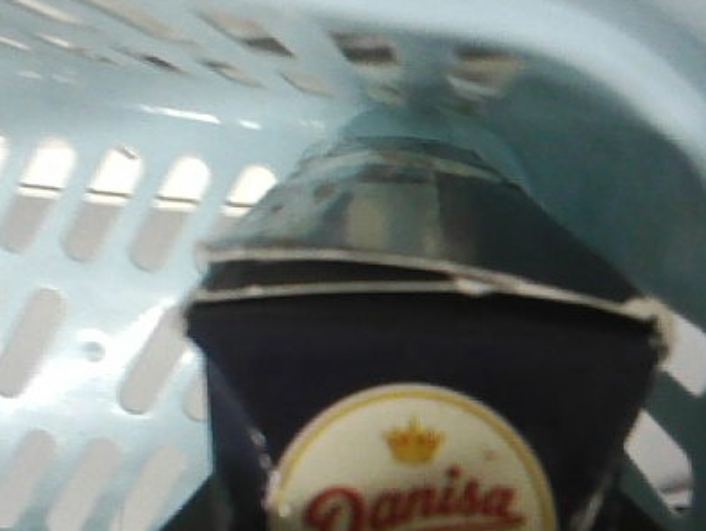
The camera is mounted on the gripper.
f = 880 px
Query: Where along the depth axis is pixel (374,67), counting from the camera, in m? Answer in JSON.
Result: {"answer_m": 0.151}
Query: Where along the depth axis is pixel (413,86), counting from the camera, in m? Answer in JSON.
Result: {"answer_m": 0.165}
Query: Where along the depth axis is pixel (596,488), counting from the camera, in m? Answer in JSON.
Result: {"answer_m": 0.071}
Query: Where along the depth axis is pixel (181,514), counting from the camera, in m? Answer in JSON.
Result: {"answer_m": 0.094}
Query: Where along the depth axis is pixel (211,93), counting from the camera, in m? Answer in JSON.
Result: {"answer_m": 0.210}
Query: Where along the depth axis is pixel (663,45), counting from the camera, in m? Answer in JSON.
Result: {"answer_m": 0.082}
